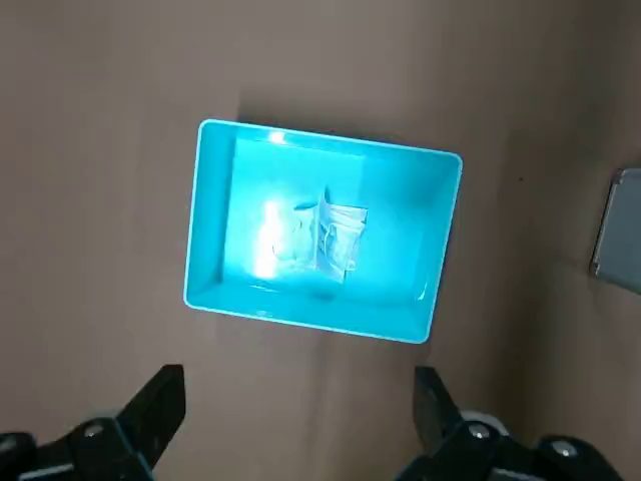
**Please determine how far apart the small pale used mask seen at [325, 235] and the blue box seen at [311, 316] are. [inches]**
4.8

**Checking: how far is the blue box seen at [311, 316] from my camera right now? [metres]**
0.528

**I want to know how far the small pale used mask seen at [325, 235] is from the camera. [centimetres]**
57.8

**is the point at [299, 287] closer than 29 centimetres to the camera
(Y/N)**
N.

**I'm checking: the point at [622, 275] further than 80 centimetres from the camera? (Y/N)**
N.

